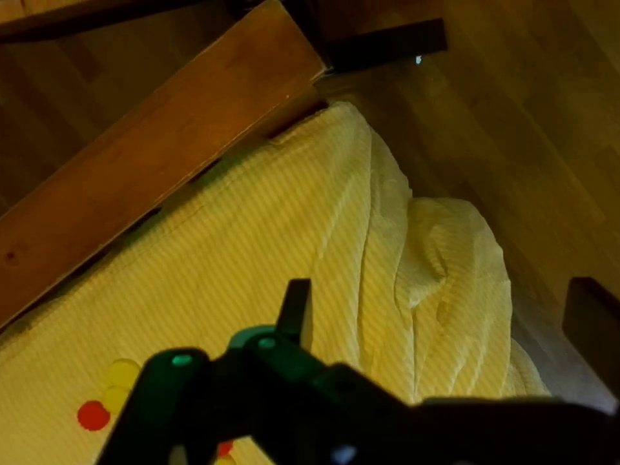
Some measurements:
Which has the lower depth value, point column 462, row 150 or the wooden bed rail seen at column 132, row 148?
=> wooden bed rail seen at column 132, row 148
